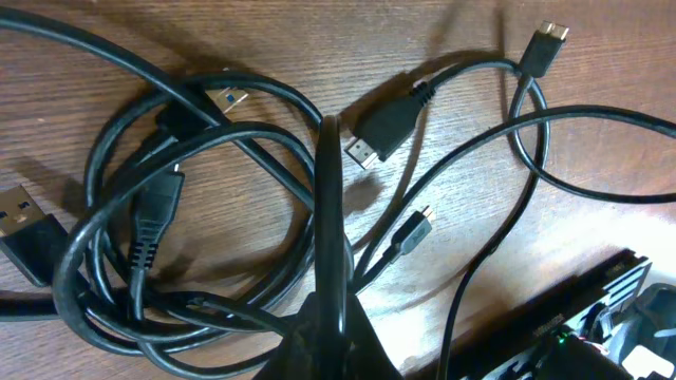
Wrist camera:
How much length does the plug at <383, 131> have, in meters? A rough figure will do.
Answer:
about 0.05 m
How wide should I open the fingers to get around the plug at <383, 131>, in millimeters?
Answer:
about 21 mm
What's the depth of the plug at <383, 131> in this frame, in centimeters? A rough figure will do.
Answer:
about 16 cm
